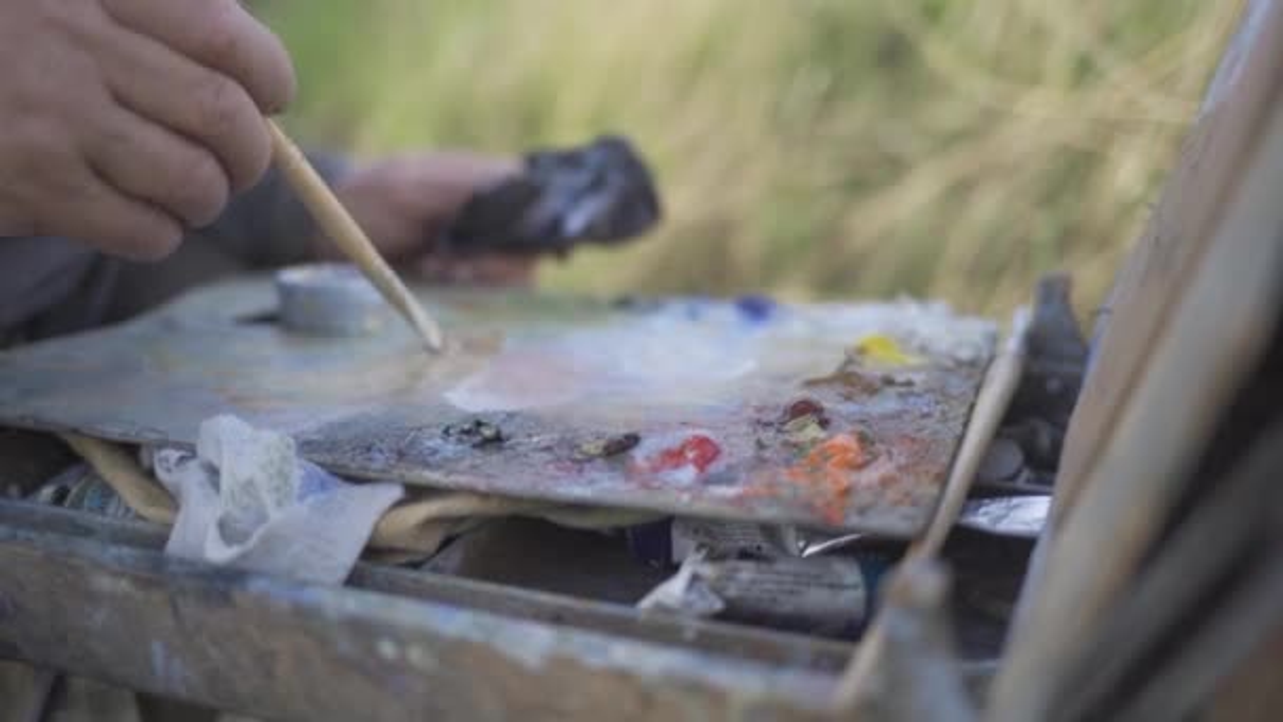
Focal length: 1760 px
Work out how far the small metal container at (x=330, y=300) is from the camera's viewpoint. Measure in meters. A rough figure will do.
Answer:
0.92
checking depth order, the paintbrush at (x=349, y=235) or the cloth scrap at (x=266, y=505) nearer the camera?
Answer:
cloth scrap
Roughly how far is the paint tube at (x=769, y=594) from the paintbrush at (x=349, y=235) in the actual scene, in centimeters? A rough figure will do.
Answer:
30
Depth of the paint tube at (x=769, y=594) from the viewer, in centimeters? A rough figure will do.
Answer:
65
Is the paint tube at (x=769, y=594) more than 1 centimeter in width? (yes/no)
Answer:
yes
